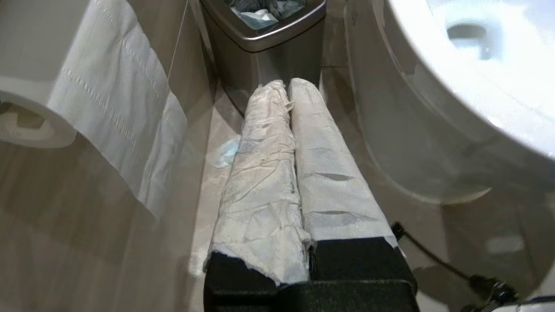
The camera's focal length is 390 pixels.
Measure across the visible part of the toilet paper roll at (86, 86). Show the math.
Physical span ≈ 10.6 cm
Endpoints: (57, 147), (128, 3)
Span in pixels = √((128 − 57)² + (147 − 3)²) = 161 px
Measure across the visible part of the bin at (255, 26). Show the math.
Physical span ≈ 23.0 cm
Endpoints: (210, 43), (326, 0)
Span in pixels = √((326 − 210)² + (43 − 0)²) = 124 px
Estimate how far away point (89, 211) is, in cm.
40.2
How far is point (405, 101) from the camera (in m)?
0.598
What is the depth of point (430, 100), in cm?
44.3
